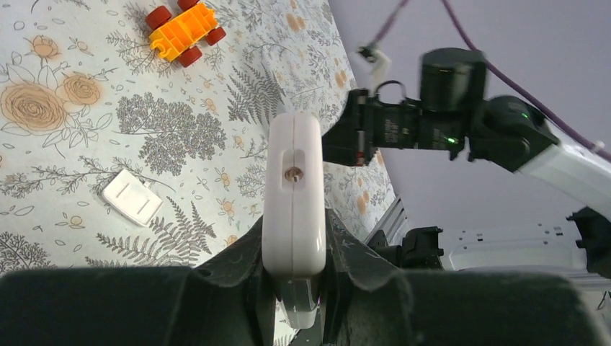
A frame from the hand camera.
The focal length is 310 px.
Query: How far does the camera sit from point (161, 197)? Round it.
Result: 31 cm
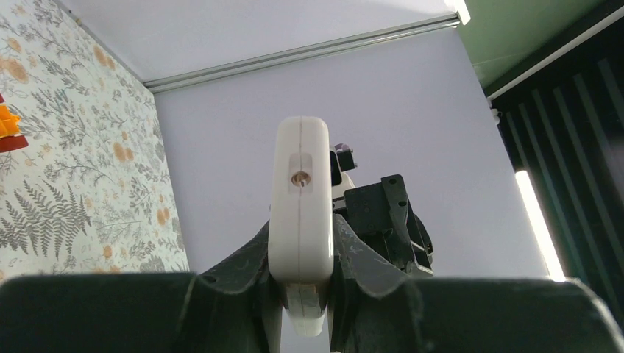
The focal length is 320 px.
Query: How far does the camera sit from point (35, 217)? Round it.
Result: 37 cm
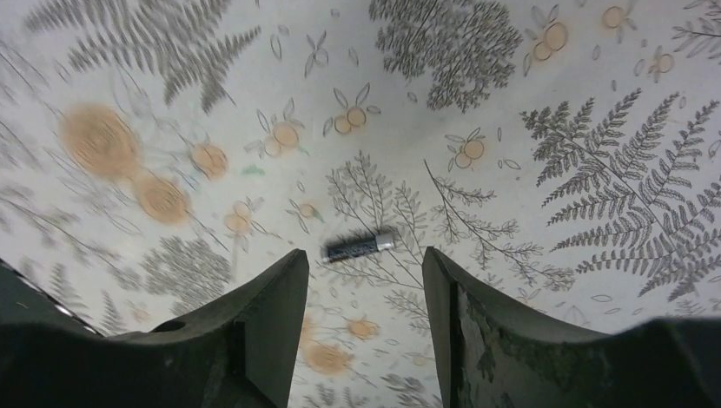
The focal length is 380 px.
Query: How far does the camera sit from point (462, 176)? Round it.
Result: 19 cm
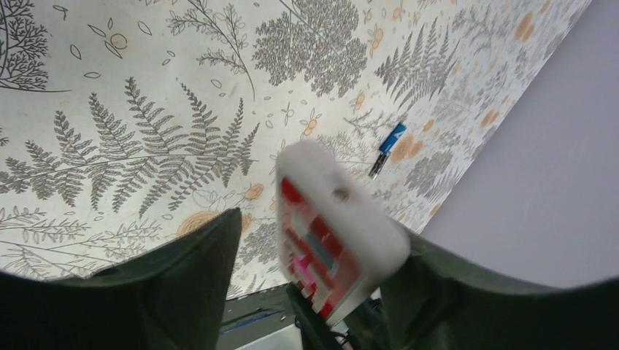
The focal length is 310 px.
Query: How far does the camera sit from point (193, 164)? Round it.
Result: 23 cm
